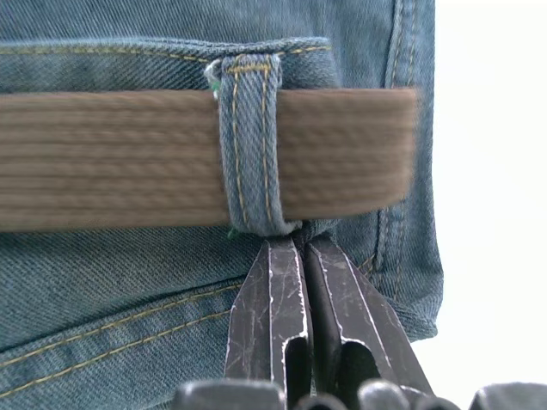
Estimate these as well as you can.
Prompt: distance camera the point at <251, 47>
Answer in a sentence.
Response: The range from the camera to the point at <251, 47> is 0.08 m.

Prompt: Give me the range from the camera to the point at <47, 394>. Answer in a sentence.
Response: The camera is separated from the point at <47, 394> by 0.08 m.

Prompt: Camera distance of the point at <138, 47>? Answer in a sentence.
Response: From where the picture was taken, the point at <138, 47> is about 0.08 m away.

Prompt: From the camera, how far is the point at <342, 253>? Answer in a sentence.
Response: In this image, the depth of the point at <342, 253> is roughly 0.08 m.

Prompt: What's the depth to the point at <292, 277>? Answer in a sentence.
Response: The camera sees the point at <292, 277> at a depth of 0.07 m.

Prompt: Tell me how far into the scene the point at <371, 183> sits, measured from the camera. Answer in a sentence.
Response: The z-distance from the camera to the point at <371, 183> is 0.08 m.

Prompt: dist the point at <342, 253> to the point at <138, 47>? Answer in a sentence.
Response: The actual distance between the point at <342, 253> and the point at <138, 47> is close to 0.07 m.

